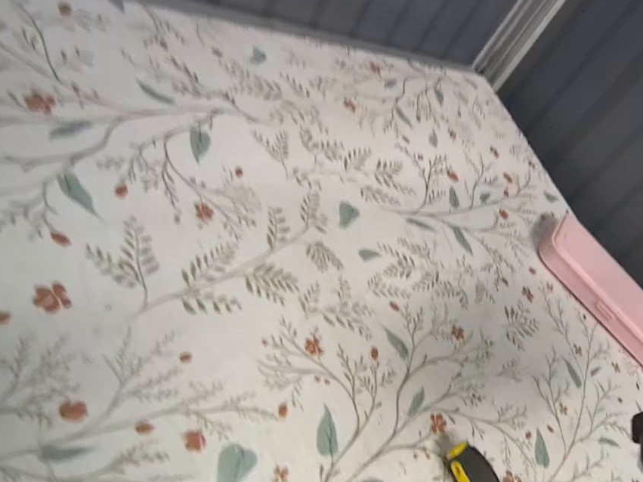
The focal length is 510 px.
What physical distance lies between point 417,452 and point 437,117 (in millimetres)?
395

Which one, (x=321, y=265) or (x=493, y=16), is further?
(x=493, y=16)

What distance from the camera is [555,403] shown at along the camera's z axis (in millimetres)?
412

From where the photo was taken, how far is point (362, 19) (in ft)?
2.08

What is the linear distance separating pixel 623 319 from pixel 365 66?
1.270 ft

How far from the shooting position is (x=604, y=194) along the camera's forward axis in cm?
65.9

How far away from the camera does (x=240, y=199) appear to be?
1.316 feet

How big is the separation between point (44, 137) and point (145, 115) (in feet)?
0.21

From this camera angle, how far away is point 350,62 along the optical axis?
58.5 centimetres

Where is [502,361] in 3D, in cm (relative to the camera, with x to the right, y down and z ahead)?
(15.7, 9.8, 41.5)

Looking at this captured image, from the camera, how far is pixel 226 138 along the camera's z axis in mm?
433

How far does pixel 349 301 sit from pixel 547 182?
402mm

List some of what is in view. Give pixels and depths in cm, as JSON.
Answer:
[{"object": "pink case", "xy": [602, 293], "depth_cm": 50.7}]

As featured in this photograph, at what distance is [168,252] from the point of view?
35.0 centimetres

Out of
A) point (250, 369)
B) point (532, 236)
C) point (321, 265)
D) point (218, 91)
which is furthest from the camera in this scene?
point (532, 236)

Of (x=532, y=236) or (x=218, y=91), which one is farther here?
(x=532, y=236)

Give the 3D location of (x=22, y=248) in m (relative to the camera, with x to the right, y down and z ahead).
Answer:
(-0.147, 0.007, 0.317)

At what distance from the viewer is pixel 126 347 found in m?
0.30
